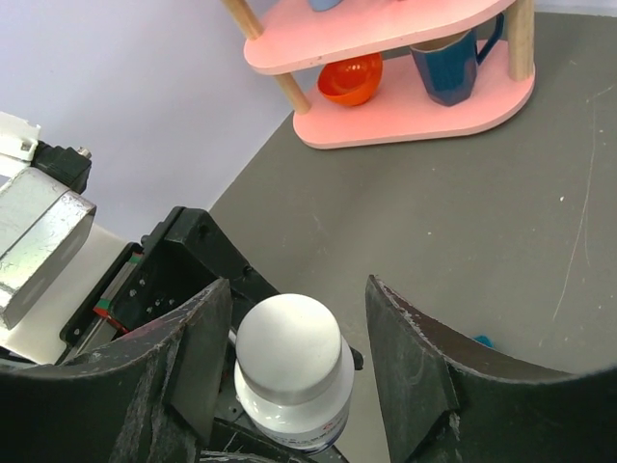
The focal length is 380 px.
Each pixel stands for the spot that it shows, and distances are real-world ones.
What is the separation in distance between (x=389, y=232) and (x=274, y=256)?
0.194 meters

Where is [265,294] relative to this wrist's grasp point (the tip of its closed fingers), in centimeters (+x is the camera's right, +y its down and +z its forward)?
(-1.9, 1.1, 4.9)

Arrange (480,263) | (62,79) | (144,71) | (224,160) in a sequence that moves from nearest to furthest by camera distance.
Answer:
(480,263) → (62,79) → (144,71) → (224,160)

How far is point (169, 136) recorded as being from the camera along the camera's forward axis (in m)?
0.684

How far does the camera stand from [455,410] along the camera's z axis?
2.47 inches

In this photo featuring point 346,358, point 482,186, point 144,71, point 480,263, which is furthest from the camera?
point 144,71

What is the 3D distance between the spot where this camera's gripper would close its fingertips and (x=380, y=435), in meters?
0.357

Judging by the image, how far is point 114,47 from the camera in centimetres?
56.9

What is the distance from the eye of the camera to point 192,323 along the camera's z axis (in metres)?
0.096

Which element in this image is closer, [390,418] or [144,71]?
[390,418]

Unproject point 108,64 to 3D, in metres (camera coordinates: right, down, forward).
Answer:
(-0.307, -0.262, 0.574)

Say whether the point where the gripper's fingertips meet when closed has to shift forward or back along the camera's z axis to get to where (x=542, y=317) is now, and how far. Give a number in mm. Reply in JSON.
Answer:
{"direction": "forward", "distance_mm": 258}

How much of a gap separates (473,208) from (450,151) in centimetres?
10.5

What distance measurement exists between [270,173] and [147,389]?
67.2 centimetres

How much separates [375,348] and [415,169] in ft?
1.595

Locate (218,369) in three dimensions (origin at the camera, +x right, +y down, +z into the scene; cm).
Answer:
(-2.9, 4.4, 12.2)

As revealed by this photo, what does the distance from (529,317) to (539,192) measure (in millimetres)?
163

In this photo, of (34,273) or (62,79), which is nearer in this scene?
(34,273)

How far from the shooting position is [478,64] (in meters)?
0.533

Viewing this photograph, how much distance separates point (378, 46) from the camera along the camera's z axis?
17.91 inches

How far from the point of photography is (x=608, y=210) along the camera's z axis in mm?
426

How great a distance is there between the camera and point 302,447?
0.166 m

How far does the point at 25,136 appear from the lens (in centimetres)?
13.0

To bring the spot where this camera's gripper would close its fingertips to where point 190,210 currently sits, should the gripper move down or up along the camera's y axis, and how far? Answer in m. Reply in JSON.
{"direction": "up", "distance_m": 0.032}

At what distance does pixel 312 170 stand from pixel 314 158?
1.02 inches

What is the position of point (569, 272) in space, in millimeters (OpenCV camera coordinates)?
(290, 42, 416)

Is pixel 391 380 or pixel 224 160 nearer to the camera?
pixel 391 380
